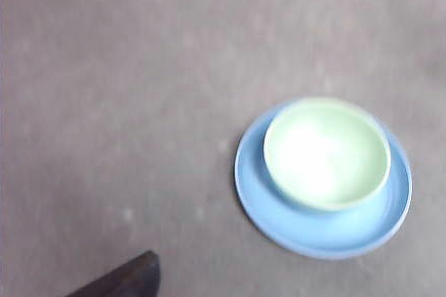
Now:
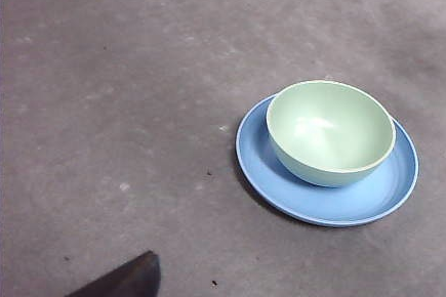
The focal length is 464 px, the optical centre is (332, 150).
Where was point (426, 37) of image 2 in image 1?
[430, 30]
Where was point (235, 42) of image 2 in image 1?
[233, 43]
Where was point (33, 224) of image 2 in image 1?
[44, 258]
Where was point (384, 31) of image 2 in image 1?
[387, 24]
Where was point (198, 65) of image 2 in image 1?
[196, 72]
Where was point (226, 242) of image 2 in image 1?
[225, 272]
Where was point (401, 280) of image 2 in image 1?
out of view
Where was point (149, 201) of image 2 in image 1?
[152, 230]
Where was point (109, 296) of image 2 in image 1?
on the gripper
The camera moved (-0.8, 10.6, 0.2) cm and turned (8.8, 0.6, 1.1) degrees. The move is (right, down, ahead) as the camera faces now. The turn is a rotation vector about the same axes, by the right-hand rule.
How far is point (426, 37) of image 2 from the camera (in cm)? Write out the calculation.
Match in image 1: (430, 30)
Lens distortion: small
Without the rotation = (430, 30) rotated by (-8.8, -0.6, -1.1) degrees = (421, 102)
Disparity in y = 102 - 37 = 65 px
Pixels from centre = 102 - 150 = -48 px
Depth = (focal length * move down - pixels from centre * move ahead) / disparity = (464 * 10.6 - (-48) * 0.2) / 65 = (4918.4 - (-9.6)) / 65 = 4928 / 65 = 75.8 cm
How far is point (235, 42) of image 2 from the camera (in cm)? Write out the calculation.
Match in image 1: (233, 43)
Lens distortion: small
Without the rotation = (233, 43) rotated by (-8.8, -0.6, -1.1) degrees = (229, 118)
Disparity in y = 118 - 42 = 76 px
Pixels from centre = 118 - 150 = -32 px
Depth = (focal length * move down - pixels from centre * move ahead) / disparity = (464 * 10.6 - (-32) * 0.2) / 76 = (4918.4 - (-6.4)) / 76 = 4924.8 / 76 = 64.8 cm
